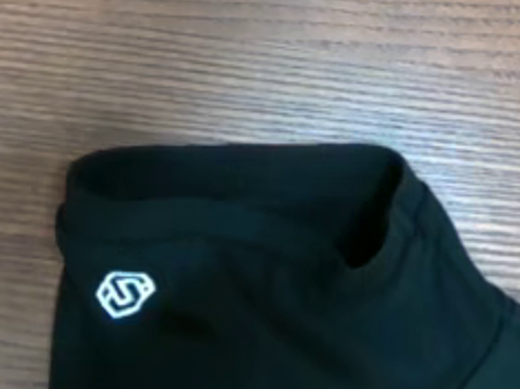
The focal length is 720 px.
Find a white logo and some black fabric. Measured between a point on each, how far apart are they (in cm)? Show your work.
White logo: pixel (125, 290), depth ≈ 24.7 cm
Black fabric: pixel (326, 370), depth ≈ 25.1 cm
Offset across the image ≈ 7.5 cm
Depth offset = 25.1 − 24.7 = 0.4 cm
Straight-line distance = √(offset across the image² + depth offset²) = √(7.5² + 0.4²) = 7.5 cm
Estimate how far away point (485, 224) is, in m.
0.271
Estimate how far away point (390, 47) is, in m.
0.276
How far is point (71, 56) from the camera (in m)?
0.263
